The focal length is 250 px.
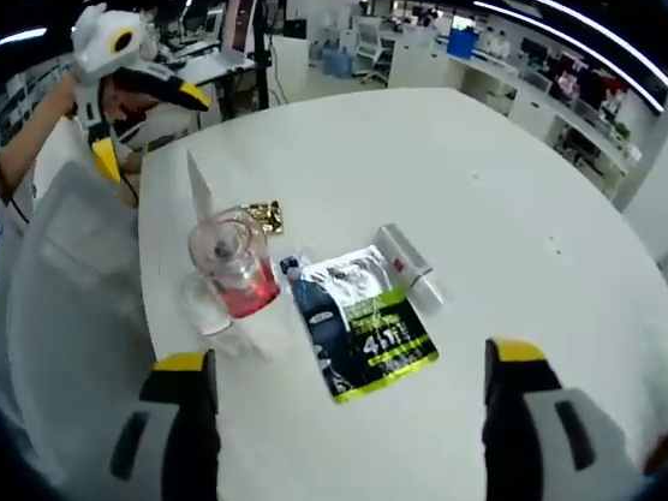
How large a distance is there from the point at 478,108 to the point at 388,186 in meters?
0.69

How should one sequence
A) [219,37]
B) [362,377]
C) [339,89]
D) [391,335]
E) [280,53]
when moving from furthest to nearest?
1. [339,89]
2. [280,53]
3. [219,37]
4. [391,335]
5. [362,377]

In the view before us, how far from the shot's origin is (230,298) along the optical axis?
0.420 feet

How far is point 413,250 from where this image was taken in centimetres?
28.4

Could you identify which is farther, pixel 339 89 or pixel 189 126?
pixel 339 89

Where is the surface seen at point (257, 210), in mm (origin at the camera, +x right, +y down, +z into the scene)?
(-110, -56, 349)

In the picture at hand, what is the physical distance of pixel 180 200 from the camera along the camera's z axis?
0.37 metres

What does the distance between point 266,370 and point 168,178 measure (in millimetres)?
402

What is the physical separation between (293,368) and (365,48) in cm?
350.6

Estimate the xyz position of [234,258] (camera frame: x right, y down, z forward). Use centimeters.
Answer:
(-4.5, 0.4, 10.9)

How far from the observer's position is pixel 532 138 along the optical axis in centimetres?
62.1

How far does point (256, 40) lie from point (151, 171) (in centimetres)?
47.7

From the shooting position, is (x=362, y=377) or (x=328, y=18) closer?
(x=362, y=377)

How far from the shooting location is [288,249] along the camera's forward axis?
12.32 inches

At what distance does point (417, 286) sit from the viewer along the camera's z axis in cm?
26.5

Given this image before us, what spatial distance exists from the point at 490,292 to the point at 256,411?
0.999ft

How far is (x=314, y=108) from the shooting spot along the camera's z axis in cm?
57.6

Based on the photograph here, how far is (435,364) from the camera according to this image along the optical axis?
0.23 m

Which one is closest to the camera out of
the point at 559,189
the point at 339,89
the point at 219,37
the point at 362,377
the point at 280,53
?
the point at 362,377

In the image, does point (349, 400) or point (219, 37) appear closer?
point (349, 400)

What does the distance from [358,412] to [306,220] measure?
0.25 meters

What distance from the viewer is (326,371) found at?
225 millimetres

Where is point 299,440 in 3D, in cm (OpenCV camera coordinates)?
(-3.4, 17.6, 18.4)
